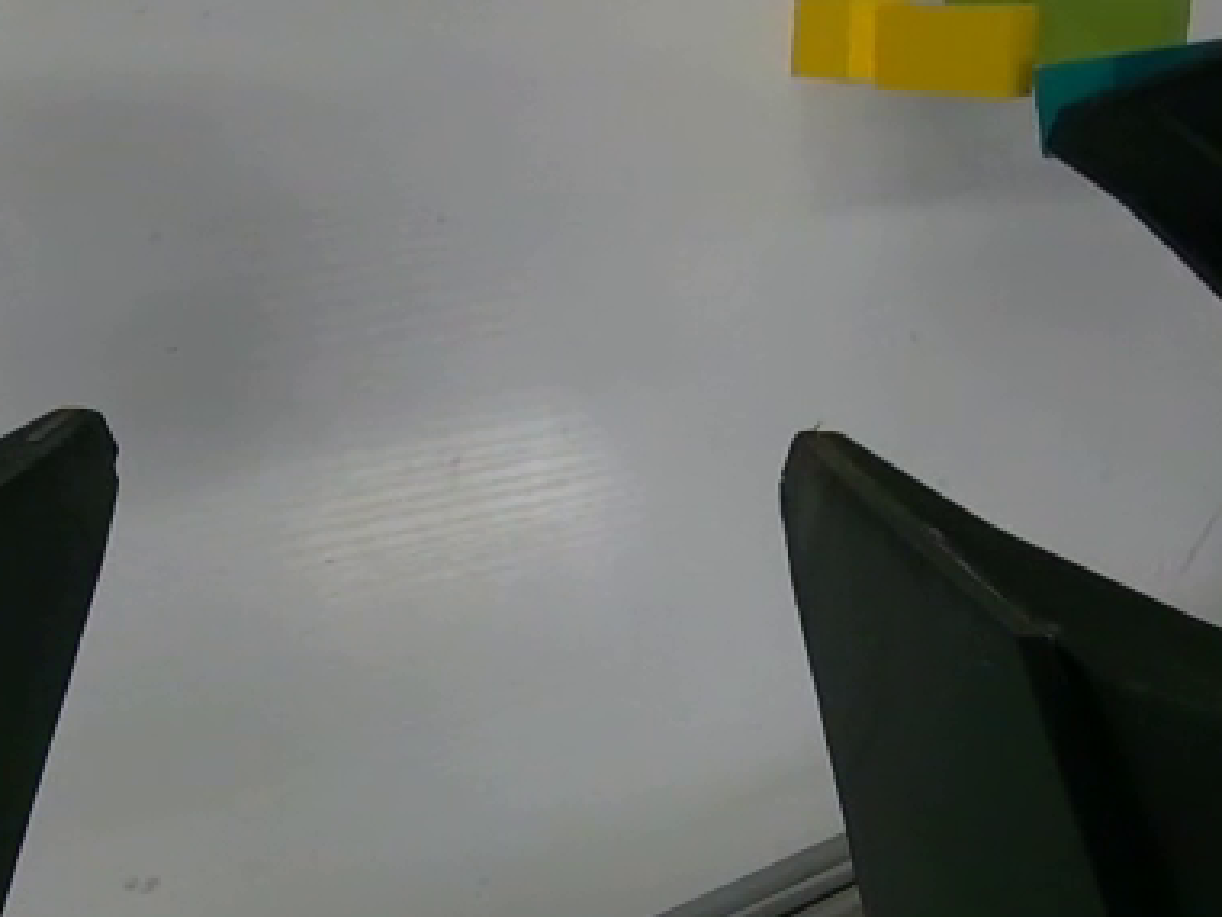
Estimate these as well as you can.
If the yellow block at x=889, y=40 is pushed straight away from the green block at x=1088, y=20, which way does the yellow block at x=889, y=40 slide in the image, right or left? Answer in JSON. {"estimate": "left"}
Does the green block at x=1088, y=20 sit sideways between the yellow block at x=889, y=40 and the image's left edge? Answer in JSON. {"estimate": "no"}
